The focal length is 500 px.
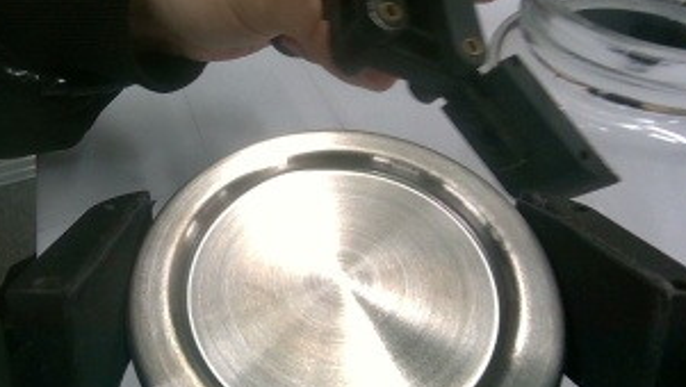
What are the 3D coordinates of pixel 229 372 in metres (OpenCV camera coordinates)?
(-0.016, 0.024, 0.066)

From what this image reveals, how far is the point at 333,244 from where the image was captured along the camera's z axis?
0.08 m

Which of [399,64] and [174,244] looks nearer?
[174,244]

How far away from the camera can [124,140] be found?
31.9 cm

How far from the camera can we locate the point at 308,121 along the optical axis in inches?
13.42

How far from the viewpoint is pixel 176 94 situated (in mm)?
353

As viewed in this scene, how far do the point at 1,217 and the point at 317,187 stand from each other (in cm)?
122.5

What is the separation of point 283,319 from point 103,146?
28.9 centimetres

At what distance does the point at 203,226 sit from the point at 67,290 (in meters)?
0.02

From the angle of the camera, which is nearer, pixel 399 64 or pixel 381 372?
pixel 381 372

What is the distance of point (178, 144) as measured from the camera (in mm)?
319

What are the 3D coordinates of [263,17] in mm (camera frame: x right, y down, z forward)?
(-28, -61, 170)

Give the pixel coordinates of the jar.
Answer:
[648,46]

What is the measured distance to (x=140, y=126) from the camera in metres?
0.33

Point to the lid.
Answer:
(343, 297)

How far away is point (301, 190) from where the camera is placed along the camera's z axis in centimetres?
8.4

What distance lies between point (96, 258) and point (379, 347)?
1.64 inches

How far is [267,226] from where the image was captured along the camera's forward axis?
80 mm
